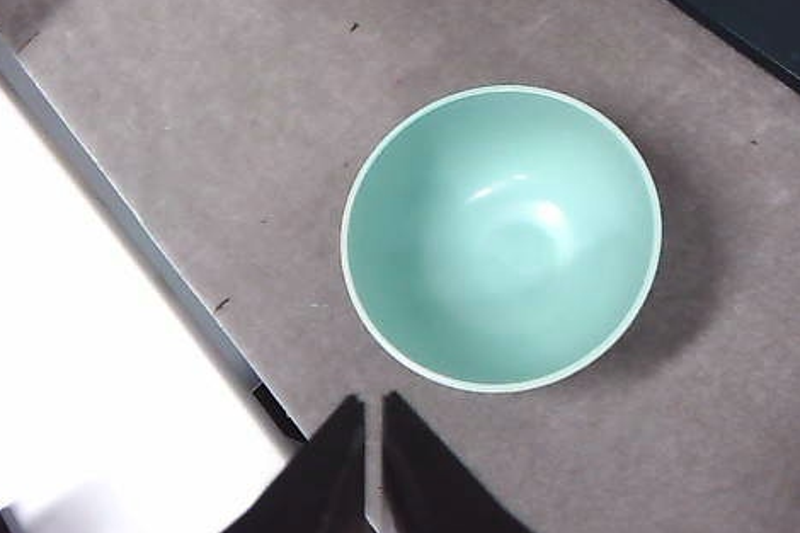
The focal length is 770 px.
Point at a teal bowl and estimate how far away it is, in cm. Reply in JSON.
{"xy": [501, 230], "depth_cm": 34.0}
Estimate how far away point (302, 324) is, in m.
0.361
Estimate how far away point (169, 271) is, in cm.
39.4
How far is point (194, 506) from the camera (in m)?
0.348
